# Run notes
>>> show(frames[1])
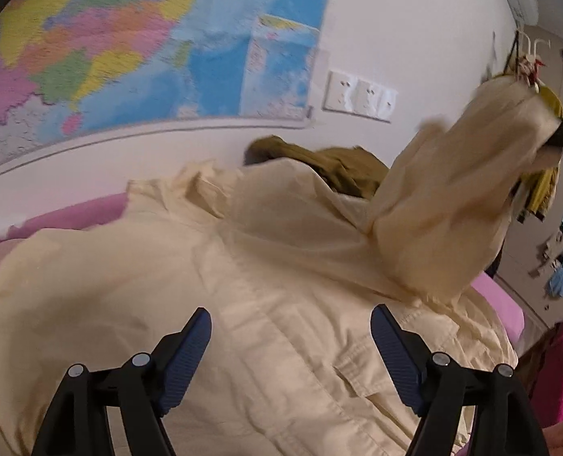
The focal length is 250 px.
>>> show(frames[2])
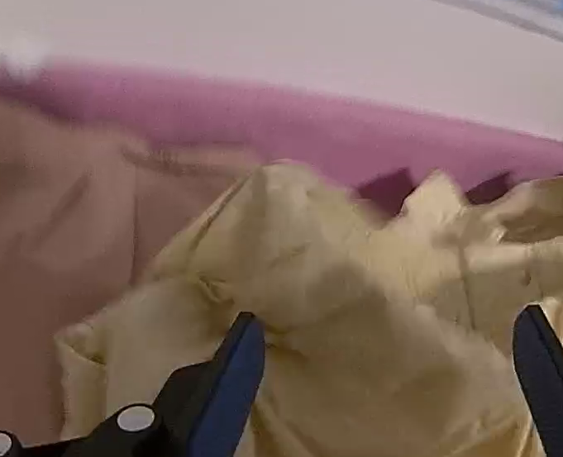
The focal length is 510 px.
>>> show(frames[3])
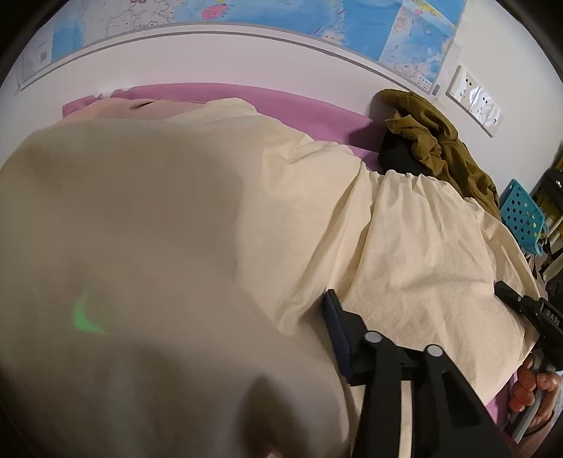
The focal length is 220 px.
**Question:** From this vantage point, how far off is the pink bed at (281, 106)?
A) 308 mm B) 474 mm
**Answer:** A) 308 mm

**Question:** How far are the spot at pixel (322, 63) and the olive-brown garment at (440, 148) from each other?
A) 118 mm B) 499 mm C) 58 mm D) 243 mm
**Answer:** D) 243 mm

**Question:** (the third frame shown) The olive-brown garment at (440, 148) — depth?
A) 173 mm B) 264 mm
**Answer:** B) 264 mm

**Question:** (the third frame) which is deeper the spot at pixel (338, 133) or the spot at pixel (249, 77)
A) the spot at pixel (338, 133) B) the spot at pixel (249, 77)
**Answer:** A) the spot at pixel (338, 133)

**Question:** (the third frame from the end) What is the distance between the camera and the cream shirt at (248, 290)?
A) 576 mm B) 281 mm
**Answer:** B) 281 mm

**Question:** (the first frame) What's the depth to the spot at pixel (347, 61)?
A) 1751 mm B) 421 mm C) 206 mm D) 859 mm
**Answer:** B) 421 mm

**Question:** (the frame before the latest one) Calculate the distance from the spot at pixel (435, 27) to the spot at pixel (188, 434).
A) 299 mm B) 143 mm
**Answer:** A) 299 mm

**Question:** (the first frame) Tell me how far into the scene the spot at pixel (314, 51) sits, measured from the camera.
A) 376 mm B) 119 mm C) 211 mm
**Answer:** A) 376 mm

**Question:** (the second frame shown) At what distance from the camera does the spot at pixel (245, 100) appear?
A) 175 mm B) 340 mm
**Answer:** B) 340 mm

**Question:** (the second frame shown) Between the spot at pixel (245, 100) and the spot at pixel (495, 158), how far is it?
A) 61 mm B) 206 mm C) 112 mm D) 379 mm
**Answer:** B) 206 mm

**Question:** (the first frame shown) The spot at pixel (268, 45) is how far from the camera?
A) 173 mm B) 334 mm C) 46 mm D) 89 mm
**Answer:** B) 334 mm

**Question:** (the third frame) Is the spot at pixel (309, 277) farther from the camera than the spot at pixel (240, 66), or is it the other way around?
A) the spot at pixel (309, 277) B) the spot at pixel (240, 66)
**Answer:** B) the spot at pixel (240, 66)

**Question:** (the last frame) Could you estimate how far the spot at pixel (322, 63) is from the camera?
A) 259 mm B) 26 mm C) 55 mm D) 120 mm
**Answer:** A) 259 mm

